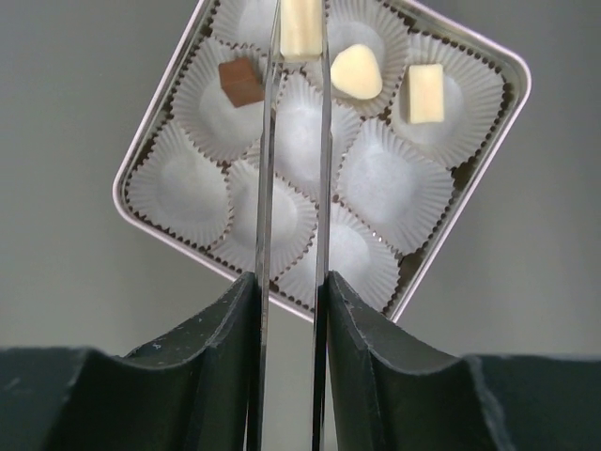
What depth does the camera see the surface at (90, 234) at in m? No need to be exact.
roughly 0.27 m
need distance the surface at (392, 256) to the surface at (90, 234)
Answer in m. No need to be exact.
roughly 0.22 m
Is the surface at (567, 36) less than 0.1 m out from the lens? Yes or no?
no
Compute the norm of the vector from the surface at (238, 181) to the surface at (231, 18). Answer in m. No need to be exact.
roughly 0.10 m
How long would a straight line from the surface at (375, 230) to the surface at (567, 36) be in m? No need to be exact.
roughly 0.19 m
